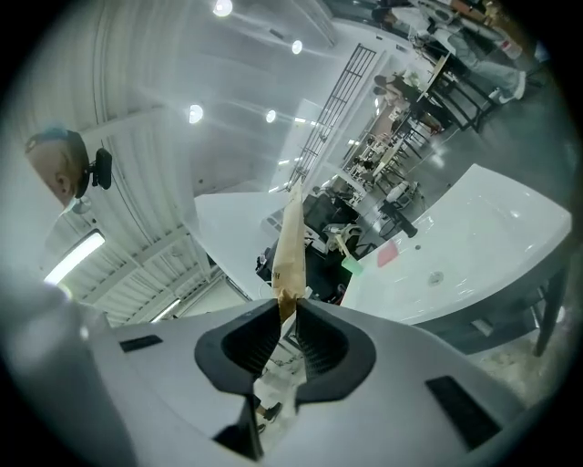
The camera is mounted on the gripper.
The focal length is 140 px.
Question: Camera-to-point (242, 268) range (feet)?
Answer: 6.2 ft

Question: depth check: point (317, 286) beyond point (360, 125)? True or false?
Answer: false

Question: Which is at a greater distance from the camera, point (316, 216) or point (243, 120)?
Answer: point (243, 120)

